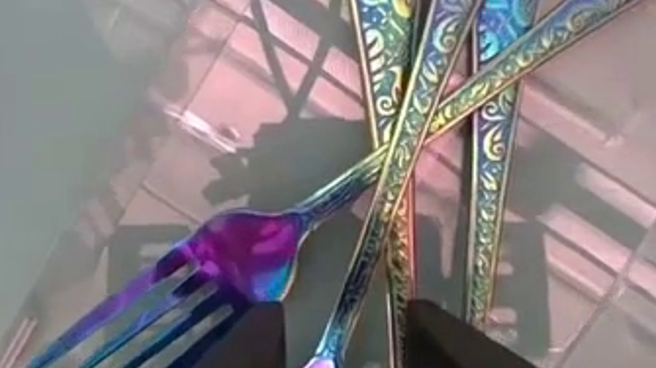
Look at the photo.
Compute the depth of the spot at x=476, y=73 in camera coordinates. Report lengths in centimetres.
Maybe 14.2 cm.
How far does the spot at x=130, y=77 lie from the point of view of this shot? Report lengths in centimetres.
It's about 14.5 cm away.
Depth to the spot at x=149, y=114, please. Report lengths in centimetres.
Close to 14.5 cm.
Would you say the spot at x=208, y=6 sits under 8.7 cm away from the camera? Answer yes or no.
No
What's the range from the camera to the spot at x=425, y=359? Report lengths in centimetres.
The camera is 9.3 cm from the spot at x=425, y=359.
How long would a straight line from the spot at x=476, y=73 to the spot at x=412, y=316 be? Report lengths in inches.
Best guess: 2.4 in.
